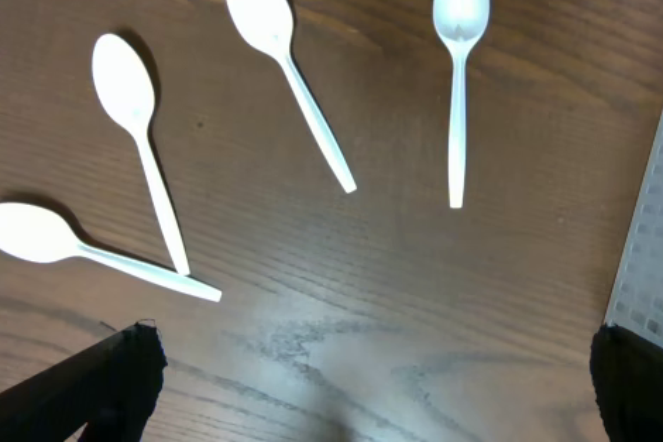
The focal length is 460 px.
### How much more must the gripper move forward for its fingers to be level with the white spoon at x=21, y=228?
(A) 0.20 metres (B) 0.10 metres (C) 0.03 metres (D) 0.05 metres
(A) 0.20 metres

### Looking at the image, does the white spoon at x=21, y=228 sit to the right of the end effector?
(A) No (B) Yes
(A) No

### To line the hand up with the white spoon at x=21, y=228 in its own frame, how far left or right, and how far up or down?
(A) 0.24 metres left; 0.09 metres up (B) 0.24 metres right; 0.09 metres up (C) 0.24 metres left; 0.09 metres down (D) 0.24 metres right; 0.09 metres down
(C) 0.24 metres left; 0.09 metres down

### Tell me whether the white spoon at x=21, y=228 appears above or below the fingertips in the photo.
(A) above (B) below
(A) above

